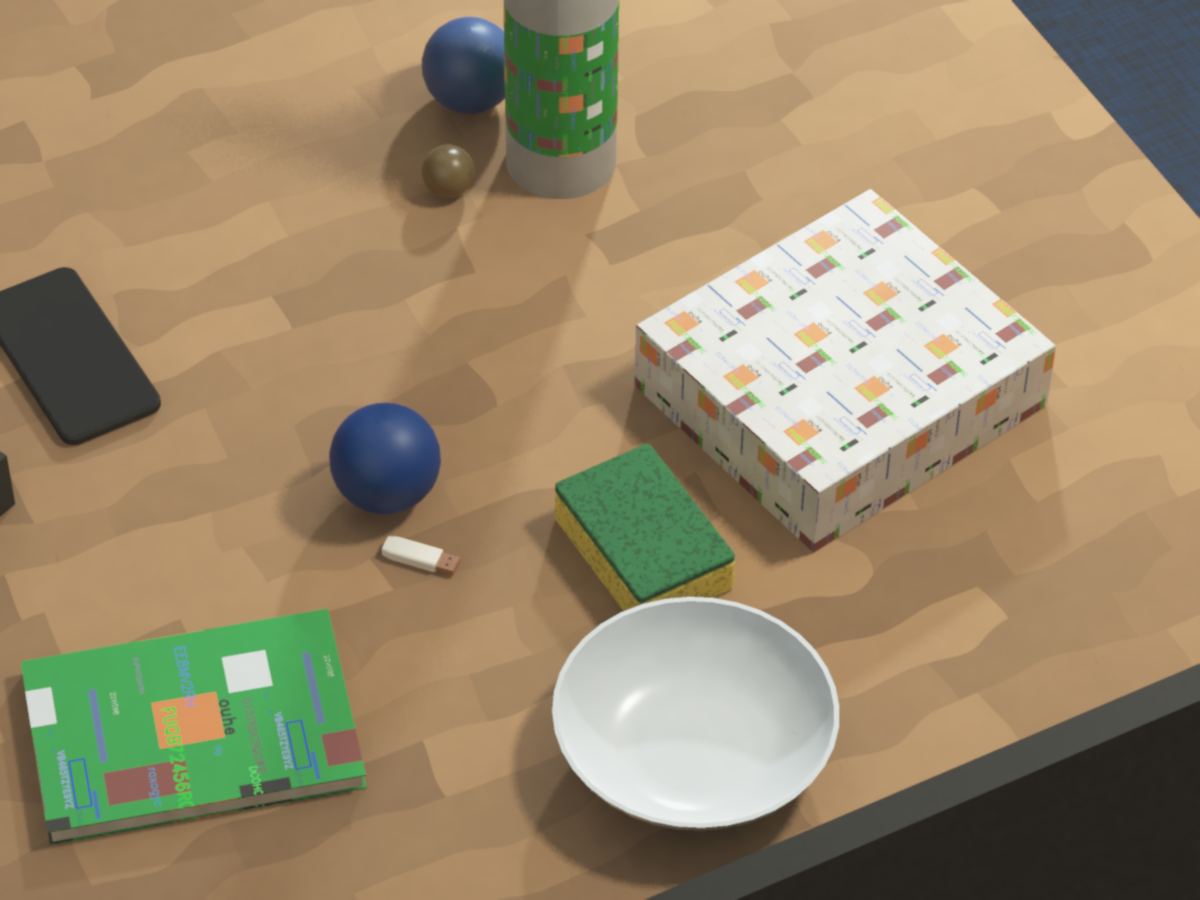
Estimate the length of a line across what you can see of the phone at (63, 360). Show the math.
Physical size ≈ 7.1 cm
Edge pixels: (26, 385), (114, 328)
Size in the image = sqrt((114 - 26)^2 + (385 - 328)^2) = 105 px
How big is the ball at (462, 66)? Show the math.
Physical size ≈ 6.5 cm
Edge pixels: (461, 17), (464, 113)
Size in the image = sqrt((464 - 461)^2 + (113 - 17)^2) = 96 px
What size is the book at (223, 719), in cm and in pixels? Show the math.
Physical size ≈ 18.7 cm
Edge pixels: (35, 753), (347, 697)
Size in the image = sqrt((347 - 35)^2 + (753 - 697)^2) = 317 px
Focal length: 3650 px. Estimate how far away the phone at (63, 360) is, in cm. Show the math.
Distance = focal length * physical size / size in the image = 3650 * 7.1 / 105 = 246.8 cm
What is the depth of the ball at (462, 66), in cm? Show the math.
Distance = focal length * physical size / size in the image = 3650 * 6.5 / 96 = 247.1 cm
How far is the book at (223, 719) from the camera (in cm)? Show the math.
Distance = focal length * physical size / size in the image = 3650 * 18.7 / 317 = 215.3 cm
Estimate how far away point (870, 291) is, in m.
2.342
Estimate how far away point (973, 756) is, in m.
2.174
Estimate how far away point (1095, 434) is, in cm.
234.2
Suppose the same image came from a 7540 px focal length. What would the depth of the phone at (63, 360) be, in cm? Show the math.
Distance = focal length * physical size / size in the image = 7540 * 7.1 / 105 = 509.8 cm
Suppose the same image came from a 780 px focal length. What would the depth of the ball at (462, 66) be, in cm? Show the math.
Distance = focal length * physical size / size in the image = 780 * 6.5 / 96 = 52.8 cm
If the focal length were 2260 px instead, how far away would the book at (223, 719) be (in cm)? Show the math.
Distance = focal length * physical size / size in the image = 2260 * 18.7 / 317 = 133.3 cm
